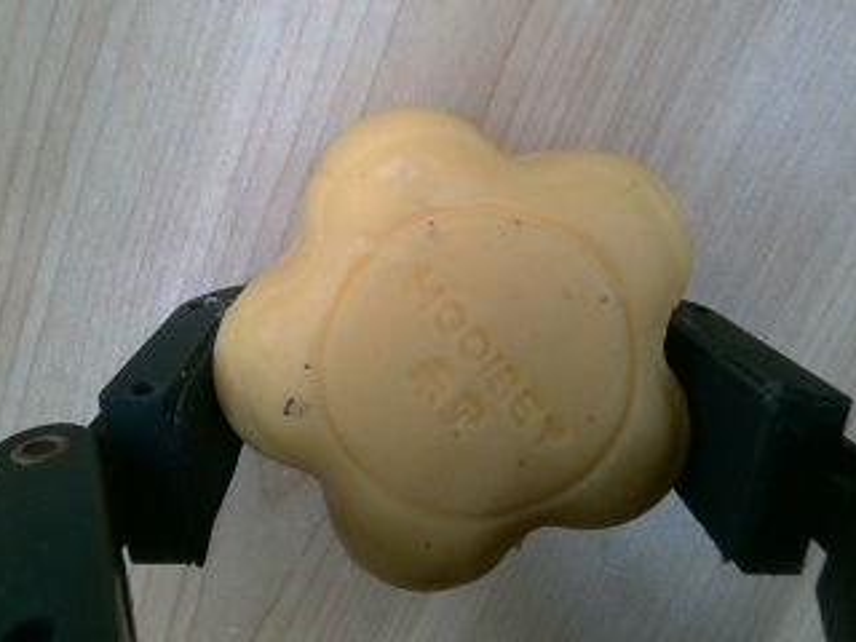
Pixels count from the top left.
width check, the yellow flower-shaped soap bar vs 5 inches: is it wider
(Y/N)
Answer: N.
